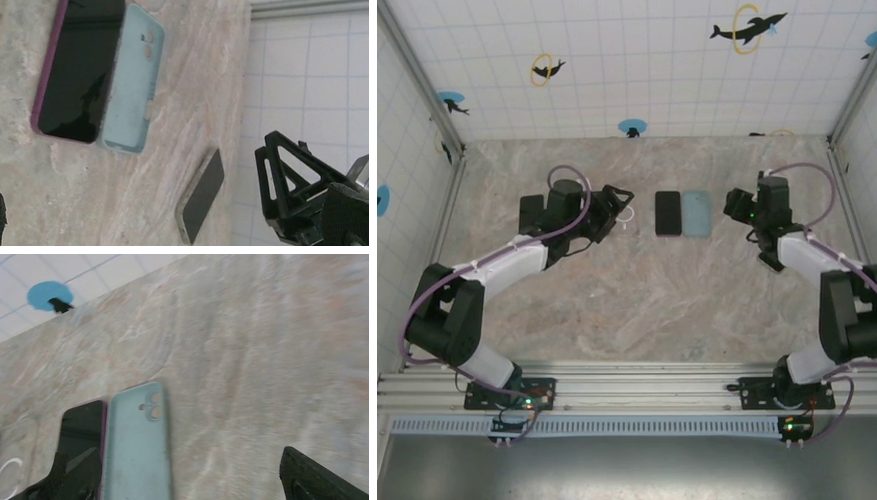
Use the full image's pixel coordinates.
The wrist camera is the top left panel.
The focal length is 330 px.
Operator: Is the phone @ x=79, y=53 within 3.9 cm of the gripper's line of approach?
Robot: Nope.
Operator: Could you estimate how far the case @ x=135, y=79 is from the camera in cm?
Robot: 35.8 cm.
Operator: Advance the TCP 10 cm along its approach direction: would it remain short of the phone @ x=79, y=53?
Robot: Yep.
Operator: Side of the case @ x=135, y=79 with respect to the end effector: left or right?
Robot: Left.
